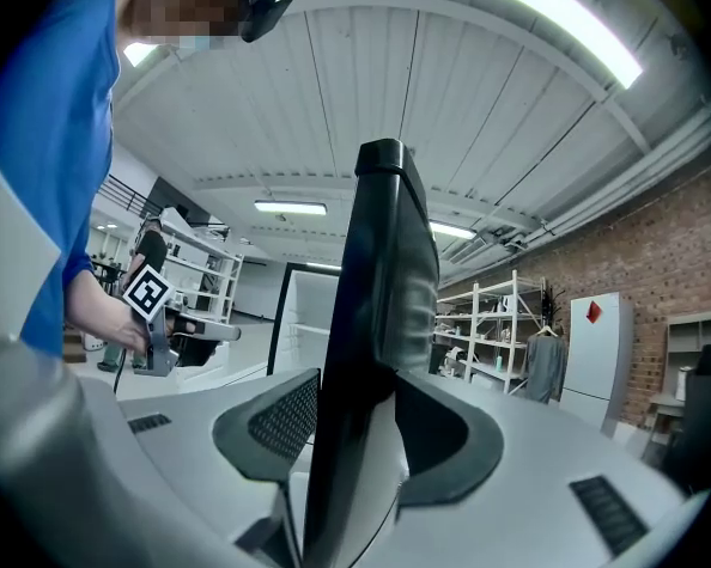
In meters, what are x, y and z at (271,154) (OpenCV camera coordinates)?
(-1.071, -1.642, 1.884)

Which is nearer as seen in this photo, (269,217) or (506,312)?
(506,312)

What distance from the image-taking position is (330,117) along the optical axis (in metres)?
1.359

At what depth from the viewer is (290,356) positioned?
0.547 m

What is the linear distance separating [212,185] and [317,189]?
6.429 feet

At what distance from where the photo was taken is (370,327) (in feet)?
0.314

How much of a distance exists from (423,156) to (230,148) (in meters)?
2.401

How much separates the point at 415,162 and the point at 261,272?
4949mm

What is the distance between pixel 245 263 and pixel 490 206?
240.72 inches

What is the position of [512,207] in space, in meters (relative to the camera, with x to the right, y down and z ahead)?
(2.209, -1.074, 1.949)

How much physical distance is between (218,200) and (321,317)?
394.9 centimetres

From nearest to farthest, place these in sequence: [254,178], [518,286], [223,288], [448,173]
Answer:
[448,173]
[518,286]
[254,178]
[223,288]

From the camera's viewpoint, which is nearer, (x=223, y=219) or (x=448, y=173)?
(x=448, y=173)

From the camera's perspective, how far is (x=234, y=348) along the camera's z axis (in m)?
2.958

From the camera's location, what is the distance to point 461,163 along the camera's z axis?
62.30 inches

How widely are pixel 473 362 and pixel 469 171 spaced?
2854mm

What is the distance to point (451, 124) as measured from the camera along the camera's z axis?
3.910 feet

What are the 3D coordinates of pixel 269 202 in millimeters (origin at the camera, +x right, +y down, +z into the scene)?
(-1270, -1209, 2406)

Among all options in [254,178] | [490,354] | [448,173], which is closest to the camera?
[448,173]

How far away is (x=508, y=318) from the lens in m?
2.251

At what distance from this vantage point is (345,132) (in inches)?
59.71

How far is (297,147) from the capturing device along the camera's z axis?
69.35 inches

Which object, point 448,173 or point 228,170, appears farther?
point 228,170
